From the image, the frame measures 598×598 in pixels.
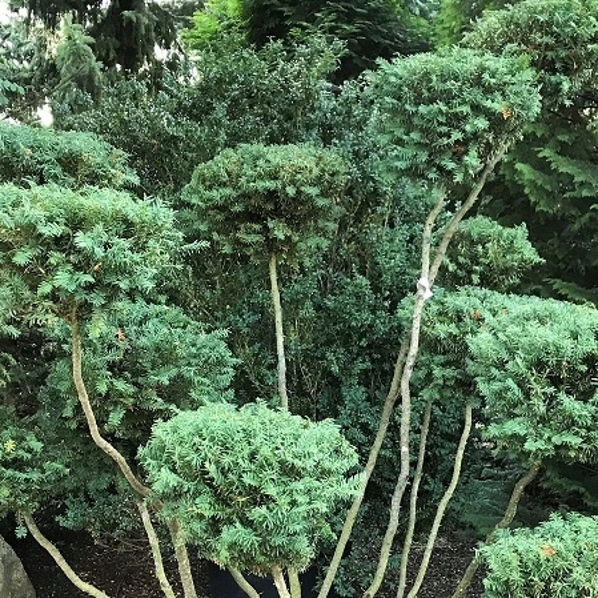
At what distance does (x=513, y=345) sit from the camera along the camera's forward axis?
6.95 ft

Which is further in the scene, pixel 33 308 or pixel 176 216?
pixel 176 216

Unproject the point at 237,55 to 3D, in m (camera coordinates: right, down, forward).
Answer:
(-0.33, -1.29, 4.63)

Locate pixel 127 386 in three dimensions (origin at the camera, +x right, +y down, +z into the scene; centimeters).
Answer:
(-52, 27, 254)

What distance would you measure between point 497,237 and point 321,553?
6.25 ft

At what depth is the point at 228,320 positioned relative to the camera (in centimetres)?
405

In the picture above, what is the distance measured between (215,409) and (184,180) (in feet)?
8.24

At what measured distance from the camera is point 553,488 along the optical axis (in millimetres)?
4300

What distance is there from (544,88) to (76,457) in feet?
7.41

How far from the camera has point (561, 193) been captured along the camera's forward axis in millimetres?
4578

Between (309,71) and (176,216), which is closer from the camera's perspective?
(176,216)

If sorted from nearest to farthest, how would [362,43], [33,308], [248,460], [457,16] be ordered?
[248,460]
[33,308]
[457,16]
[362,43]

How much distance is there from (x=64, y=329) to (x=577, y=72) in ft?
5.76

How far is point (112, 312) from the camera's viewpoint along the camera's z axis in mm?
2083

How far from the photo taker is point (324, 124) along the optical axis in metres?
4.60

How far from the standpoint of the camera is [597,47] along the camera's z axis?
2637 millimetres

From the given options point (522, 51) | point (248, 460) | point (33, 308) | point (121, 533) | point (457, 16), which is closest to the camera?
point (248, 460)

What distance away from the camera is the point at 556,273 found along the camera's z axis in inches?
187

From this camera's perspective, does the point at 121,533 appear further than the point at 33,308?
Yes

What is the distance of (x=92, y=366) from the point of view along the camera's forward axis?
2.54 metres

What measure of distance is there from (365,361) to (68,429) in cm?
156

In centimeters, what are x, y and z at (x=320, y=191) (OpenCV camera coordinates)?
(7, -33, 266)

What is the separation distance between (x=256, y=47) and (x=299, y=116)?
2.35 metres
